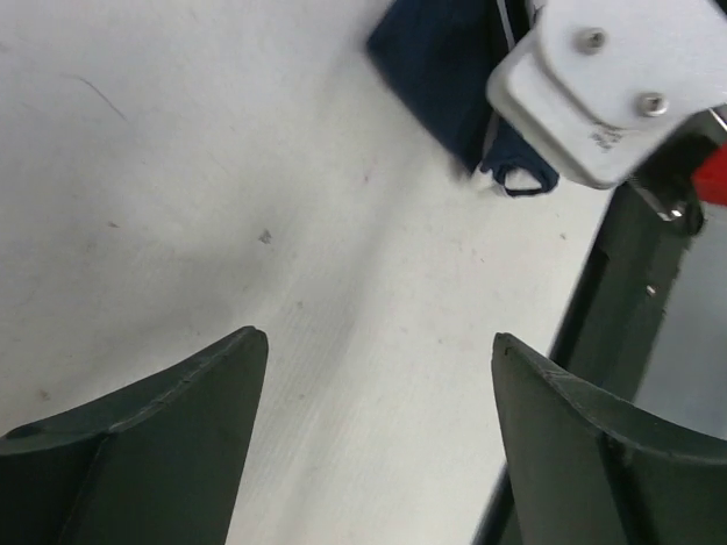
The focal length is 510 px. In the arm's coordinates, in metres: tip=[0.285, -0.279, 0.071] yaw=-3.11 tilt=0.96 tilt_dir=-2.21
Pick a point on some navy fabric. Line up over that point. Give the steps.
Navy fabric: pixel (435, 43)
Spot straight below the gripper: (273, 304)
Gap right in the image: about 0.079 m
Gap up in the image: about 0.109 m
Image right, in the arm's axes = (cos(yaw), sin(yaw)) = (cos(-3.11), sin(-3.11)) = (-1.000, -0.032)
Image up, in the arm's axes = (-sin(yaw), cos(yaw)) = (0.032, -1.000)
Move = gap right * image right + gap up * image up = 0.079 * (-1.000, -0.032) + 0.109 * (0.032, -1.000) = (-0.076, -0.112) m
Goal = tip + move = (0.285, -0.279) + (-0.076, -0.112) = (0.209, -0.391) m
Length of the move = sqrt((-0.076)^2 + (-0.112)^2) = 0.135 m
Already lined up (within 0.02 m)? 0.135 >= 0.02, so no
